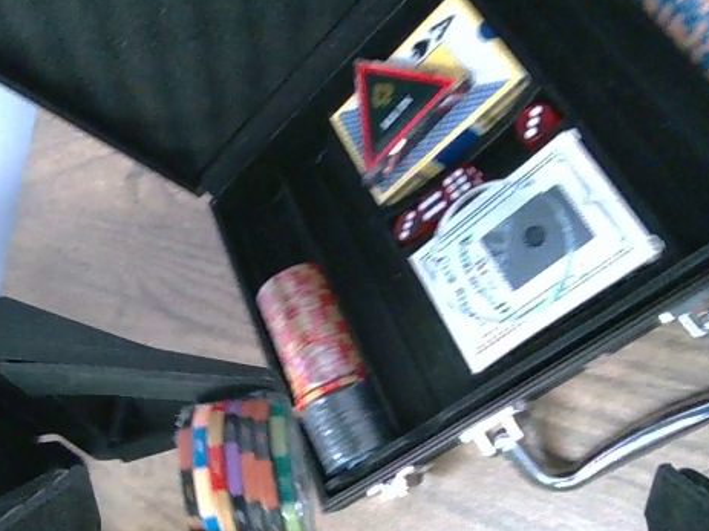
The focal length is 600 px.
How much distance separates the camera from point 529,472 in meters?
0.250

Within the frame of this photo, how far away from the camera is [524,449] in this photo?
249mm

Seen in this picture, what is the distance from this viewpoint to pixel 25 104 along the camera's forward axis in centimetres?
68.8

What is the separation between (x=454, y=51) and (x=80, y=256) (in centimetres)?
39.8

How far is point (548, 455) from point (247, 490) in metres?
0.176

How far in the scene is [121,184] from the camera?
514 mm

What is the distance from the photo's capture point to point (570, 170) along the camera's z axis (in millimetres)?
249

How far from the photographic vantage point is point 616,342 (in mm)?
223

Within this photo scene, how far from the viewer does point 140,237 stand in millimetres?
486

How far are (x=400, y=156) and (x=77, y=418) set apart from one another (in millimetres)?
192

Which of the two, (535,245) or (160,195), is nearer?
(535,245)

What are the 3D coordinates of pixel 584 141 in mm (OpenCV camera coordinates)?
(96, -52, 250)

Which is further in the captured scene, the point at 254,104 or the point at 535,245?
the point at 254,104

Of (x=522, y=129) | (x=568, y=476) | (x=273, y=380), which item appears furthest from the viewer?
(x=522, y=129)

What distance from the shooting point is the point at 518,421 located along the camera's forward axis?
27.2 centimetres

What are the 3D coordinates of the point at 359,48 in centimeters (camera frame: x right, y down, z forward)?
(0.3, -11.3, 31.6)

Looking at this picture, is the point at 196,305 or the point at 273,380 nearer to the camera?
the point at 273,380

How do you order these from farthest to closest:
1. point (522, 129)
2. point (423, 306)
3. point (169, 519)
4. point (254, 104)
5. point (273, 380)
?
point (169, 519), point (254, 104), point (423, 306), point (522, 129), point (273, 380)

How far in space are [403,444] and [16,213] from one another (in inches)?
21.67

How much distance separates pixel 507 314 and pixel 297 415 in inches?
4.63

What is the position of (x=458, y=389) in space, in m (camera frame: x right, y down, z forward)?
(0.049, 0.058, 0.276)

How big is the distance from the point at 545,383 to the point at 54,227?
510 millimetres

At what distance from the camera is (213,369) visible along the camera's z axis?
152 mm
